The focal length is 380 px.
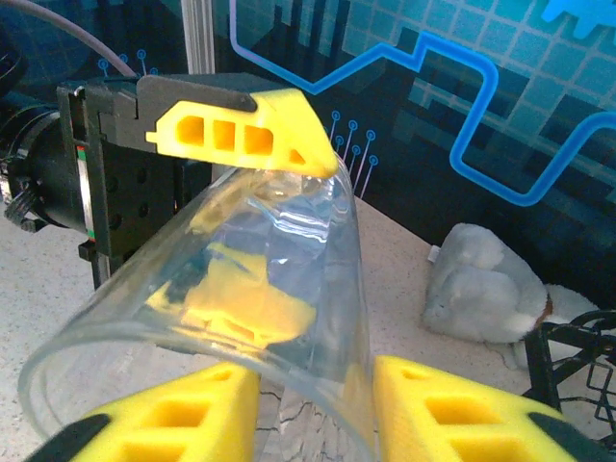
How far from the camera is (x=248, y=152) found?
131 mm

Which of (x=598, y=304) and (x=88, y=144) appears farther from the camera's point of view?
(x=598, y=304)

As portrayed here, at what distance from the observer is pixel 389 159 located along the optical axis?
0.611 meters

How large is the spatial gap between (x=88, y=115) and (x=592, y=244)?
553mm

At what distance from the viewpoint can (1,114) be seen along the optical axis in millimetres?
171

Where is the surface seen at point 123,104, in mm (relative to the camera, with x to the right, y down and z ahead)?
(-62, -44, 125)

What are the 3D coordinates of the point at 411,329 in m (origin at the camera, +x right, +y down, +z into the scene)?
(0.141, 0.131, 0.519)

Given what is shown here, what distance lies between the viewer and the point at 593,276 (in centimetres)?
48.6

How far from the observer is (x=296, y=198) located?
0.128m

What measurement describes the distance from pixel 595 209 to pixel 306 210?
1.557 feet

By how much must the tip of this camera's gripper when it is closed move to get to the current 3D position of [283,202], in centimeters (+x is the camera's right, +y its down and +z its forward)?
(-1.0, -4.5, 3.1)

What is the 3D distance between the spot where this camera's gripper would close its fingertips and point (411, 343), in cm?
44.8

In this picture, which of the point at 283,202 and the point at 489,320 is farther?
the point at 489,320

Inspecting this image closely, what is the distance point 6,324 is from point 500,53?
0.671 metres

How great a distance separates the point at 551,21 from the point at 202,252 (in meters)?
0.467

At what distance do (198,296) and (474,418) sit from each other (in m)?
0.059

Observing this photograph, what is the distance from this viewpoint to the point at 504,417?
0.061 m

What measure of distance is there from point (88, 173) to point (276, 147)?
7.3cm

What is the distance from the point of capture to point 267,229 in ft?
0.358

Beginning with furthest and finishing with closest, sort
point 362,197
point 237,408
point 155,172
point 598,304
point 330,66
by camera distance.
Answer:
1. point 362,197
2. point 330,66
3. point 598,304
4. point 155,172
5. point 237,408

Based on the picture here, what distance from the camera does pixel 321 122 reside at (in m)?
0.667

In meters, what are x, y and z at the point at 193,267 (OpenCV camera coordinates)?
(-0.028, 0.008, 0.093)

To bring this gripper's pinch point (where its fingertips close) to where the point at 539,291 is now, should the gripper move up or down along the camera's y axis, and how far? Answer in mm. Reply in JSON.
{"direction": "down", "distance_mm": 35}

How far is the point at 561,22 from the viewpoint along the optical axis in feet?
1.268

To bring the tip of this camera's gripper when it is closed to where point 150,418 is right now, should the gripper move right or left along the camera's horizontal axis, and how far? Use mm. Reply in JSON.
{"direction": "left", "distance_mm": 28}

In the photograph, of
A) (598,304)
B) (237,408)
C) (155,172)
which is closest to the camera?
(237,408)

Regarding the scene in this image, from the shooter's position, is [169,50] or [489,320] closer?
[489,320]
